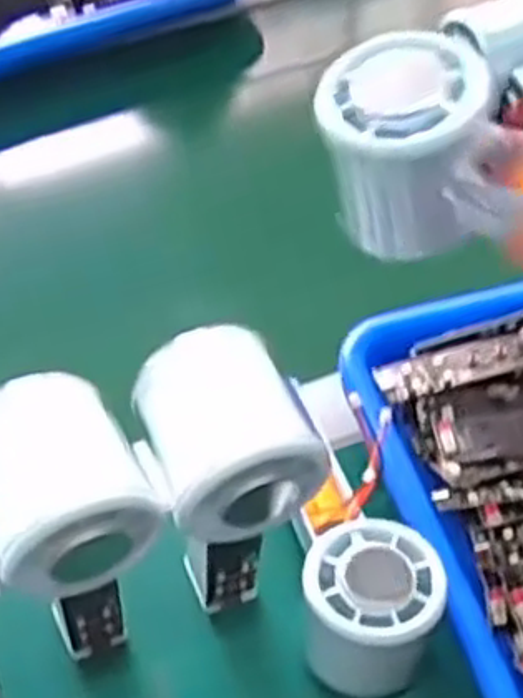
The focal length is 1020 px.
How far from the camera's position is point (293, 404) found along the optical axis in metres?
0.368

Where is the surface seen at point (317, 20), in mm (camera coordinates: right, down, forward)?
(57, -328, 1099)

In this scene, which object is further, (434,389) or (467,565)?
(434,389)

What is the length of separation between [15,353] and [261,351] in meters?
1.076

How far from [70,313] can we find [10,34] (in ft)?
2.534

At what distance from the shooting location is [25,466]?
34.8 cm

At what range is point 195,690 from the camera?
436mm

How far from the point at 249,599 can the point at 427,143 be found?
218 mm

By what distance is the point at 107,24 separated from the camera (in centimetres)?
69.6

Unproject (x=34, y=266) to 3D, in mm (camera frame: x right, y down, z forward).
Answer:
(-309, -108, 1411)

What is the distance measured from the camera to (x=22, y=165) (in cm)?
142.1

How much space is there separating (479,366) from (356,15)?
673mm

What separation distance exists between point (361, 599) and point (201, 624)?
0.292 feet

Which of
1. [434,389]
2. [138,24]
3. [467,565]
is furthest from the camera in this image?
[138,24]

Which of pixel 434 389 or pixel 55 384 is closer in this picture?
pixel 55 384

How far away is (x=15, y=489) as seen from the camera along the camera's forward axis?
0.343 meters

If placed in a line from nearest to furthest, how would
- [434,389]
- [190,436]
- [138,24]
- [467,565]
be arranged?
[190,436]
[467,565]
[434,389]
[138,24]

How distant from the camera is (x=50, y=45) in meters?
0.689

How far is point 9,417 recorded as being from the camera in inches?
13.97

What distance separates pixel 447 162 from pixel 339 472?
16.1cm

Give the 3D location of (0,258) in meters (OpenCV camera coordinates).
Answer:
(-0.348, -0.117, 1.388)

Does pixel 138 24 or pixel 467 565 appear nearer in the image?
pixel 467 565

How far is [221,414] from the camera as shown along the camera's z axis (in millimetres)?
364
